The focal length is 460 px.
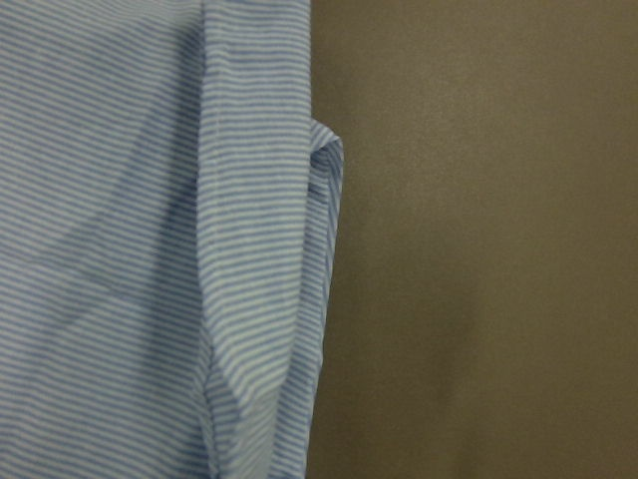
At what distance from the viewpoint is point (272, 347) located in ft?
0.445

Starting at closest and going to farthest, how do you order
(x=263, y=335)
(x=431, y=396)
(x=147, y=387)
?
(x=263, y=335) → (x=147, y=387) → (x=431, y=396)

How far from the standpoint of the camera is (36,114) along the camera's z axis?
0.155 meters

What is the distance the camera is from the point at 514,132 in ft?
0.665

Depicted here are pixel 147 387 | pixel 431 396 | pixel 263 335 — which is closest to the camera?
pixel 263 335

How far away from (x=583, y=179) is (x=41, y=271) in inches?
8.70

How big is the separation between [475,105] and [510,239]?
0.060m

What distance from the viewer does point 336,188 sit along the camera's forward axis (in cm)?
16.9

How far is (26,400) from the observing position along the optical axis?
148mm

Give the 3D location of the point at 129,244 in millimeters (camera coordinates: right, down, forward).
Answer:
(-65, 2, 158)

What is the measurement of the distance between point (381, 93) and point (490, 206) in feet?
0.217

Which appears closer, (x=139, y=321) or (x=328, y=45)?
(x=139, y=321)

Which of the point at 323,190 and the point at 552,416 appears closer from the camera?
the point at 323,190

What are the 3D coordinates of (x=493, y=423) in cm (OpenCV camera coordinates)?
(6.9, 7.4, 18.3)

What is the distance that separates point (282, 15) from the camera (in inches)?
6.19

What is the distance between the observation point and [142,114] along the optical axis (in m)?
0.161

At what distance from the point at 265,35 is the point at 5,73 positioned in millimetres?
89

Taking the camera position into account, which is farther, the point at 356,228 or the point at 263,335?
the point at 356,228

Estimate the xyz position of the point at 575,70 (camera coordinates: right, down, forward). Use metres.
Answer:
(0.119, -0.078, 0.214)

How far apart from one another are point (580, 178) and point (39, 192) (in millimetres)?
217

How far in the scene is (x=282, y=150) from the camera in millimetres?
151

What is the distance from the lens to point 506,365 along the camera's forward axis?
0.188m

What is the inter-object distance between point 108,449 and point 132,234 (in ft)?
0.232
